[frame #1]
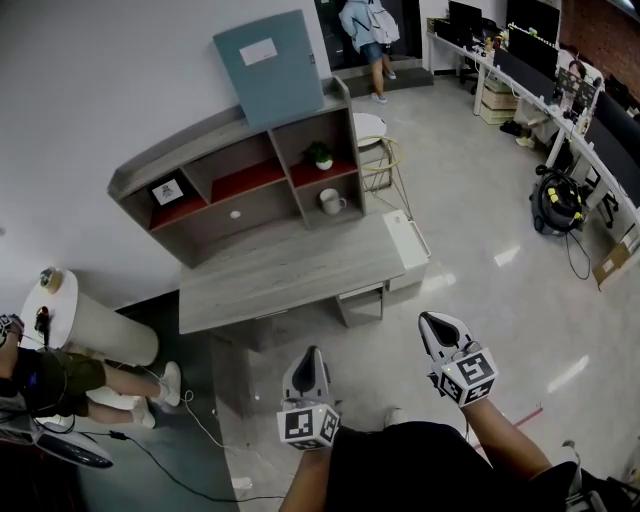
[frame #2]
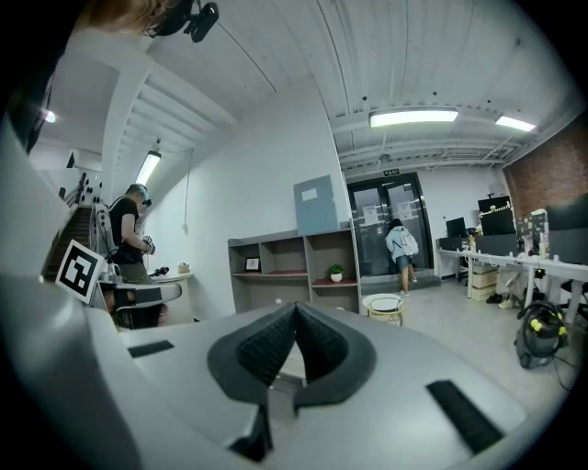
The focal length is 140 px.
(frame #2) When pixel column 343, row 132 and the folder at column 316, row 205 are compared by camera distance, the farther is pixel column 343, row 132.
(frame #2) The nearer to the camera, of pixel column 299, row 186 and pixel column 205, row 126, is pixel column 299, row 186.
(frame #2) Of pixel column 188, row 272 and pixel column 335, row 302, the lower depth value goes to pixel column 335, row 302.
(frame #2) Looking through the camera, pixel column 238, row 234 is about 1.179 m away.
